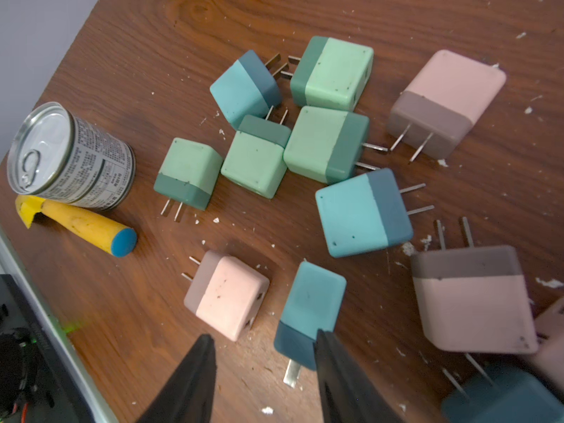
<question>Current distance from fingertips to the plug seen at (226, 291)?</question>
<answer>Approx. 6.7 centimeters</answer>
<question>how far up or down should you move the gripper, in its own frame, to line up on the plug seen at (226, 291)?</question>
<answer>2.7 centimeters down</answer>
